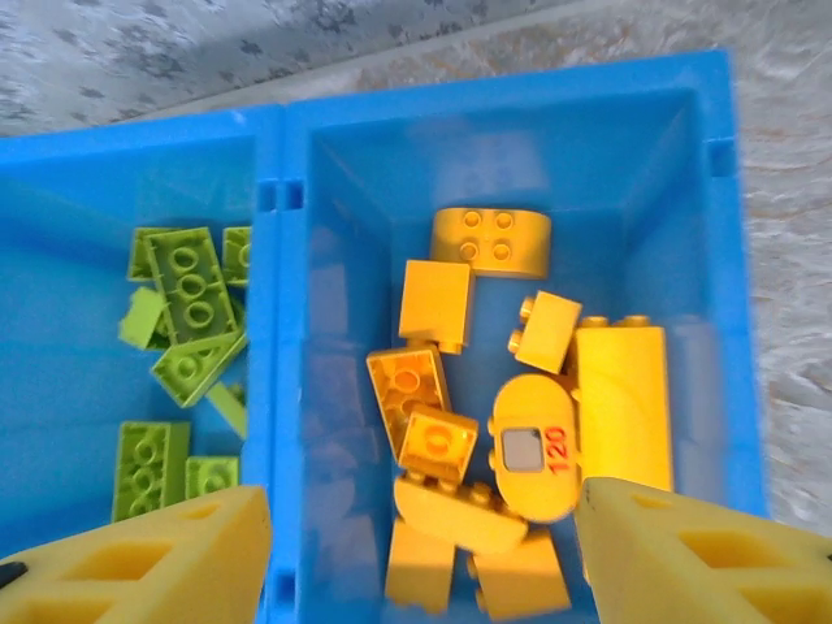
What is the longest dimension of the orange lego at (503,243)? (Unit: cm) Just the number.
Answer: 6.0
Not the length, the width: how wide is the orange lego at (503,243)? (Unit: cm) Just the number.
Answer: 3.4
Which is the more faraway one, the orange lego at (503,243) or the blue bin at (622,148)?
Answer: orange lego
